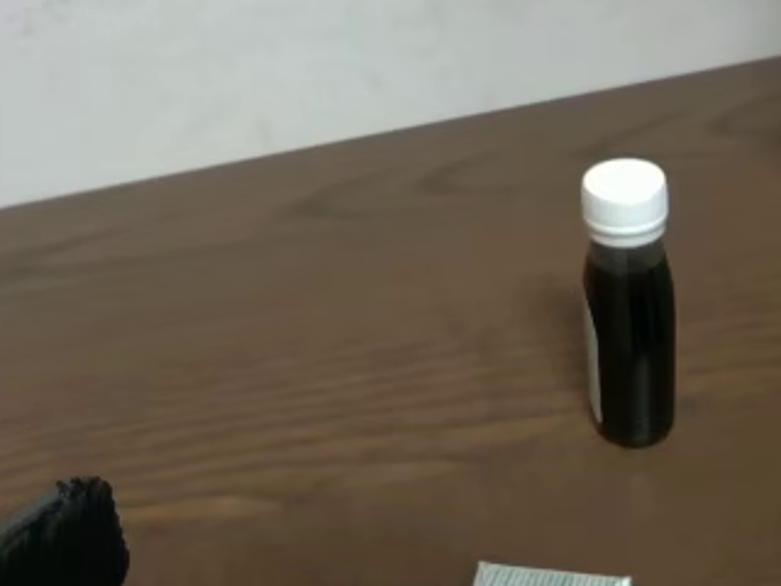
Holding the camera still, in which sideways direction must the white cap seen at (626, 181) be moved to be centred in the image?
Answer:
left
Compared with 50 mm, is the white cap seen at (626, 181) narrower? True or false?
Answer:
True
